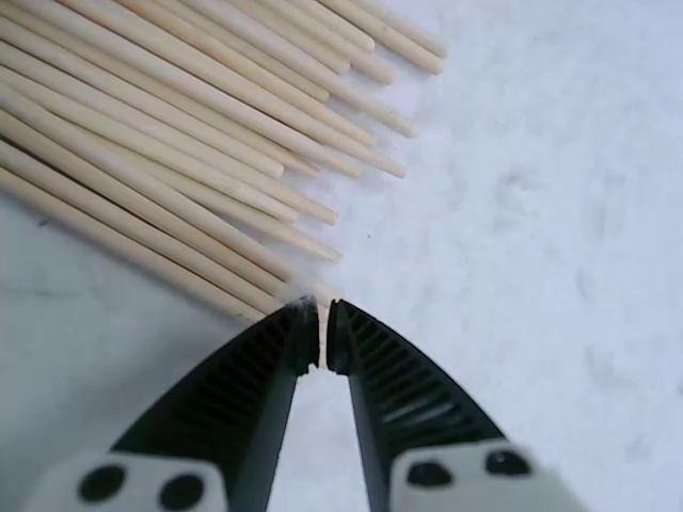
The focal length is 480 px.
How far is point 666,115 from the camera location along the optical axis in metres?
0.210

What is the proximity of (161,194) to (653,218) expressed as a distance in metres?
0.189

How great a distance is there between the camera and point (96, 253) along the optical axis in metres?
0.133

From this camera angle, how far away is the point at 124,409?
0.131 meters

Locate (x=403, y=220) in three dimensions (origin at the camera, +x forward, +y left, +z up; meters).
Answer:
(0.164, -0.016, 0.012)

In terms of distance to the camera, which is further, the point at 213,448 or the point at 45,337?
the point at 45,337

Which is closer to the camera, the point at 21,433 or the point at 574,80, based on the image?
the point at 21,433

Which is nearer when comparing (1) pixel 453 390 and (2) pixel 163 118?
(1) pixel 453 390

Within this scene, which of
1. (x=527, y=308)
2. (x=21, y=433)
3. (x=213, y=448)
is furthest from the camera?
(x=527, y=308)

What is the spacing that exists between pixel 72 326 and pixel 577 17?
21.7 cm

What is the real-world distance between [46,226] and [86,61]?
48 millimetres

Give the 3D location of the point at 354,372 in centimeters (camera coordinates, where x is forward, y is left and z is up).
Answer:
(10.8, 0.0, -2.6)

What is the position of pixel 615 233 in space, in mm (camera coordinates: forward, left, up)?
(193, -103, 9)

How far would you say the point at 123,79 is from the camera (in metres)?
0.139

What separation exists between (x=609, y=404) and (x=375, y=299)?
0.336 ft

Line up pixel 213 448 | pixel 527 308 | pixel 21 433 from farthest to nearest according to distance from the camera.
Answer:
pixel 527 308 > pixel 21 433 > pixel 213 448

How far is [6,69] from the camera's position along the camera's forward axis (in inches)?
5.08

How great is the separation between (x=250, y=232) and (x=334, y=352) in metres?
0.047

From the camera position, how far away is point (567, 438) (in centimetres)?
17.5

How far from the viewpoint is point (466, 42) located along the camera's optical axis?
0.590 feet

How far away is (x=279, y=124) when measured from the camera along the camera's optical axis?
0.492ft

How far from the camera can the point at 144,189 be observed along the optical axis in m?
0.137

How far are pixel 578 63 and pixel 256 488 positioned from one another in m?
0.196
